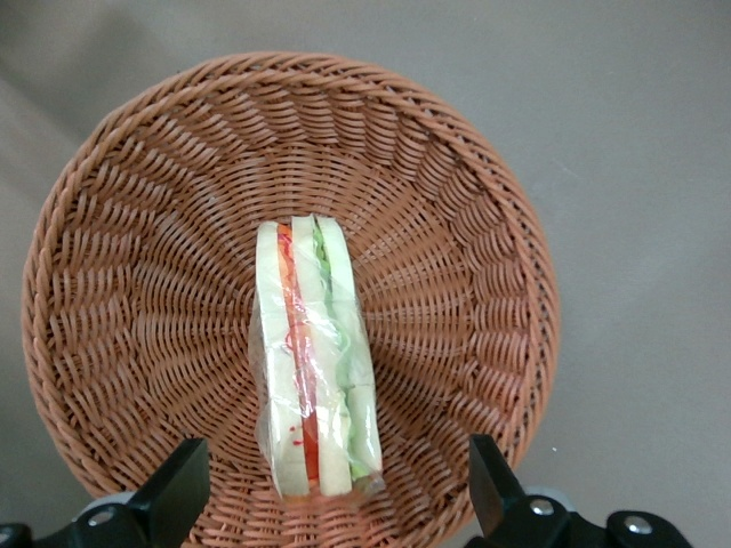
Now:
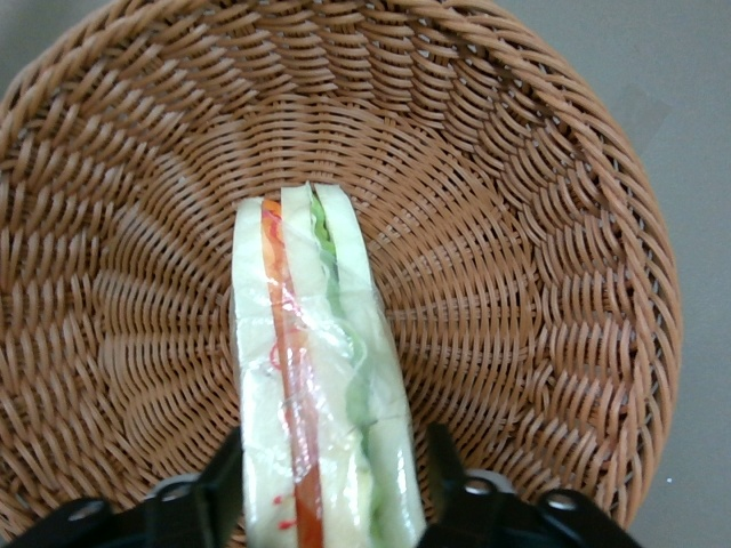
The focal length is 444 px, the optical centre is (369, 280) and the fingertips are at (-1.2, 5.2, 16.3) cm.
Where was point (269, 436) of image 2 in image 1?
[286, 391]
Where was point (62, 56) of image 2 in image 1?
[140, 108]
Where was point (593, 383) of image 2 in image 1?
[502, 375]
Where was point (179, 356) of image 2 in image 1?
[200, 334]
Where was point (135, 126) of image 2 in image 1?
[181, 156]
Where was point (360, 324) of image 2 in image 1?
[346, 324]
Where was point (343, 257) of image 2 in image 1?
[336, 274]
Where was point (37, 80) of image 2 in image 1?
[119, 124]
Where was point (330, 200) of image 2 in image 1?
[328, 230]
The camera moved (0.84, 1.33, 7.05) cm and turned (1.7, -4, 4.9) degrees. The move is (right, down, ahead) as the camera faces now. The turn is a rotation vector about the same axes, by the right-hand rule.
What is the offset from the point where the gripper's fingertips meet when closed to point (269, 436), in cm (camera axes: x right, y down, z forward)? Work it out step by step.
Match in image 1: (286, 391)
Lens distortion: small
With the camera's turn undone = (286, 391) rotated by (-1.7, 4, -4.9) degrees = (327, 409)
Shift in x = 327 − 269 = 58 px
Pixels from centre = 327 − 369 = -42 px
Depth = (focal length × move right − pixels from centre × move ahead) ÷ shift = (444 × 0.84 − (-42) × 7.05) ÷ 58 = (372.96 − (-296.1)) ÷ 58 = 669.06 ÷ 58 = 11.5 cm
Right of the camera = (x − centre x) × depth ÷ focal length = (269 − 369) × 11.5 ÷ 444 = -2.6 cm
Down from the camera = (y − centre y) × depth ÷ focal length = (436 − 280) × 11.5 ÷ 444 = 4.0 cm
From the fingertips = (right, down, depth) − fingertips = (-2.6, 4.0, 11.5) − (-1.2, 5.2, 16.3) = (-1.4, -1.2, -4.8) cm
If I closed now, would that point be between the fingertips? no
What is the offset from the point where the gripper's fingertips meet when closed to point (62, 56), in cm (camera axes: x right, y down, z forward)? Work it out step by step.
Match in image 1: (140, 108)
Lens distortion: small
With the camera's turn undone = (140, 108) rotated by (-1.7, 4, -4.9) degrees = (167, 146)
Shift in x = 167 − 62 = 105 px
Pixels from centre = 167 − 369 = -202 px
Depth = (focal length × move right − pixels from centre × move ahead) ÷ shift = (444 × 0.84 − (-202) × 7.05) ÷ 105 = (372.96 − (-1424.1)) ÷ 105 = 1797.06 ÷ 105 = 17.1 cm
Right of the camera = (x − centre x) × depth ÷ focal length = (62 − 369) × 17.1 ÷ 444 = -11.8 cm
Down from the camera = (y − centre y) × depth ÷ focal length = (56 − 280) × 17.1 ÷ 444 = -8.6 cm
From the fingertips = (right, down, depth) − fingertips = (-11.8, -8.6, 17.1) − (-1.2, 5.2, 16.3) = (-10.6, -13.8, 0.8) cm
If I closed now, would that point be between the fingertips? no
